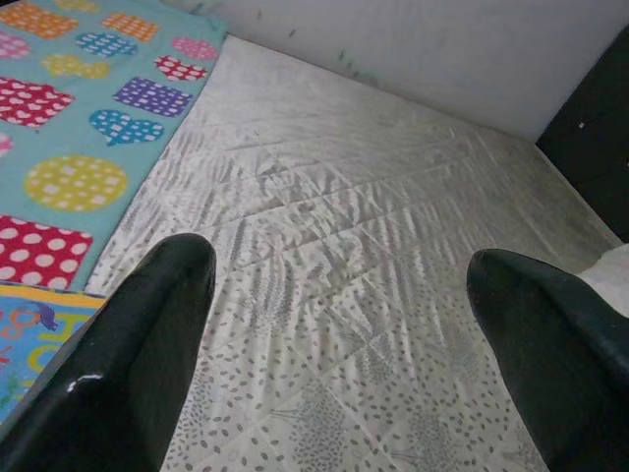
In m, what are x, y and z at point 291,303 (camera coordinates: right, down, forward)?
(-0.037, 0.090, 0.549)

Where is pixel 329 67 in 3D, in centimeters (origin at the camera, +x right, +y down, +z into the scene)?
(3.9, -57.8, 135.5)

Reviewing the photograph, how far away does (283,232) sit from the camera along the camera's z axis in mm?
652

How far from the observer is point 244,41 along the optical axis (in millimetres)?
1237

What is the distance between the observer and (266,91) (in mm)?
1033

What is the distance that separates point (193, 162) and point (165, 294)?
2.225ft

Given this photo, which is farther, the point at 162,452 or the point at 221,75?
the point at 221,75

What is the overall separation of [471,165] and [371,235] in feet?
1.915

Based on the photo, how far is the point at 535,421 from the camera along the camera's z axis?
0.251 ft

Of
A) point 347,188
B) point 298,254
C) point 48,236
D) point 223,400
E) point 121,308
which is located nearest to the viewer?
point 121,308

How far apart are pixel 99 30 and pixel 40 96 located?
1.131ft

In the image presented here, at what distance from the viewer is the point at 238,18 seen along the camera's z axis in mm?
1260

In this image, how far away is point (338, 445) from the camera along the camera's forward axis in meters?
0.428

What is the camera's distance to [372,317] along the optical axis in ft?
1.906

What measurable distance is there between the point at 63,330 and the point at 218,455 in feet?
0.676

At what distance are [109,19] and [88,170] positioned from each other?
0.623 m

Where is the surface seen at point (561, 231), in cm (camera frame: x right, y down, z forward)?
(63.6, -1.6, 104.3)

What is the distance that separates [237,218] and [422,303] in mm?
324

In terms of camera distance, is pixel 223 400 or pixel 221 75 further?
pixel 221 75

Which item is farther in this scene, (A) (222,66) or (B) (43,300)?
(A) (222,66)

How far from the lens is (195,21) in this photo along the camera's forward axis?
119.2 cm

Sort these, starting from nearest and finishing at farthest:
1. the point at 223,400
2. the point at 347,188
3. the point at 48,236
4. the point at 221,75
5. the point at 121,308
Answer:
1. the point at 121,308
2. the point at 223,400
3. the point at 48,236
4. the point at 347,188
5. the point at 221,75

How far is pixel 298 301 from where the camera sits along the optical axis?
556mm
